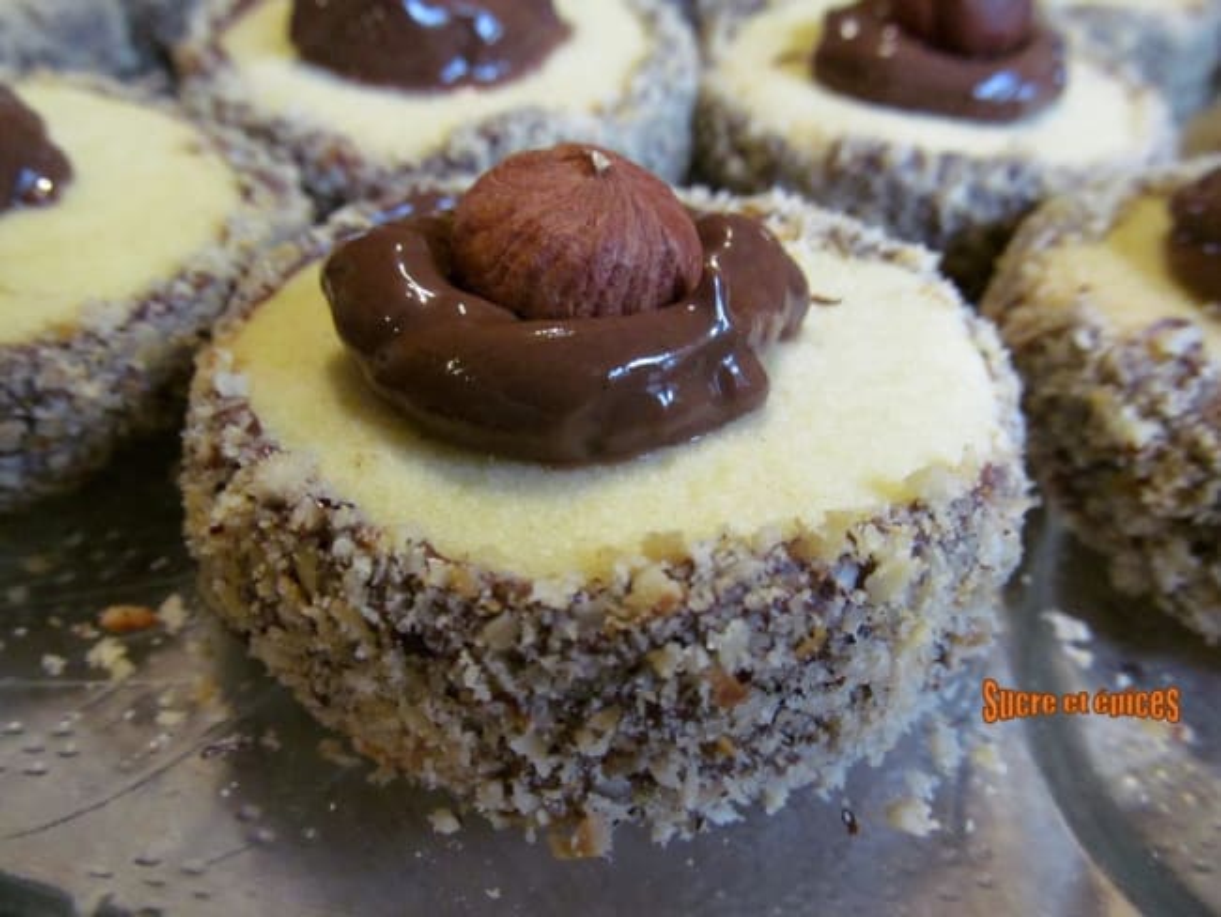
[request] The whole hazelnut near 575,235 to the pale yellow cookie top near 733,481, how far? Report lengths in centimetres. Return JSON.
[reply] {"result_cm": 1.6}
[request] Say the depth of the chocolate spread swirl near 564,359. Report lengths in centimetres. Return JSON.
[reply] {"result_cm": 9.8}
[request] the depth at the spot at 387,416? Report lengths in centimetres. Return JSON.
[reply] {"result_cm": 10.5}
[request] The nut-crusted rim near 603,649 closer than the spot at 85,132? Return JSON.
[reply] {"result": true}
[request] Say how far the chocolate spread swirl near 564,359 is from the nut-crusted rim near 603,649. Report lengths in centimetres. Return JSON.
[reply] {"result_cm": 1.5}
[request] Report the depth value at the pale yellow cookie top near 733,481. Report lengths in centimetres. Return JSON.
[reply] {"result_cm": 10.2}
